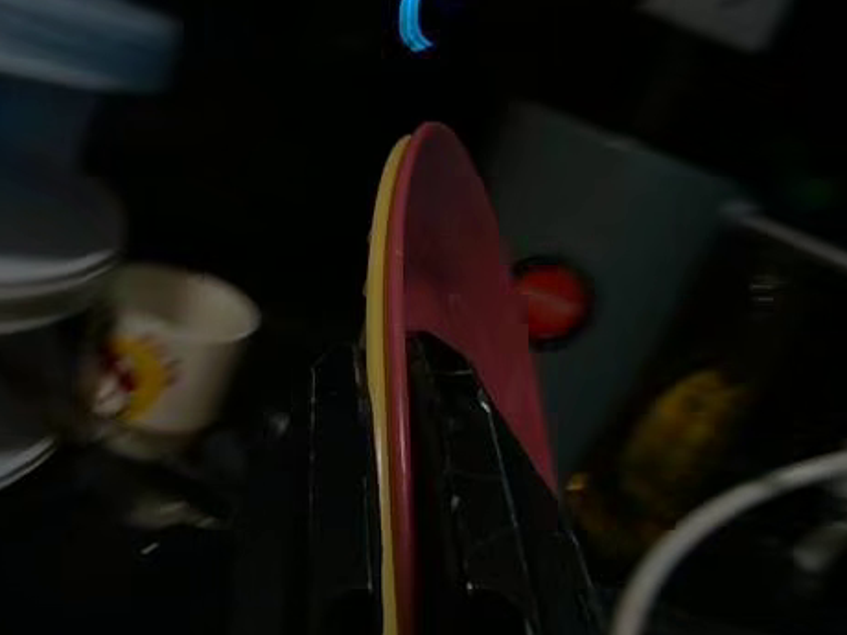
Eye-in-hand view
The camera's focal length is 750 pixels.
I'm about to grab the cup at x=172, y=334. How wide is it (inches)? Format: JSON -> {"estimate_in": 2.7}
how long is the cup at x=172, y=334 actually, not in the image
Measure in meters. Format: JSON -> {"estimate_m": 0.107}
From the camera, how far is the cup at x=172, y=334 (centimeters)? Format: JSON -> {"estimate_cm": 35.5}
